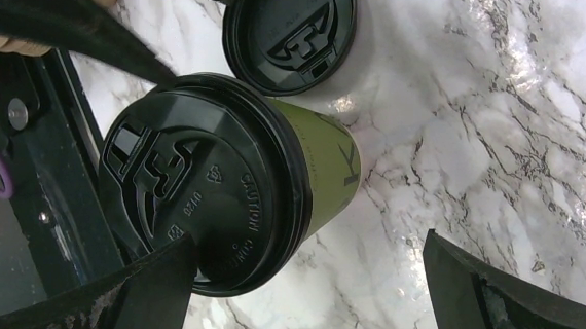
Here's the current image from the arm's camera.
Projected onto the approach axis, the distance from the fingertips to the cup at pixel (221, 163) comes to 1.9 cm.
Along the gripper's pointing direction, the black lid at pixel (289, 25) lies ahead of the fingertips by 15.8 cm.
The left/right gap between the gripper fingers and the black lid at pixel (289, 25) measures 1.5 cm to the left.
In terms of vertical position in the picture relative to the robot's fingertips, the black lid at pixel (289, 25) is further up.
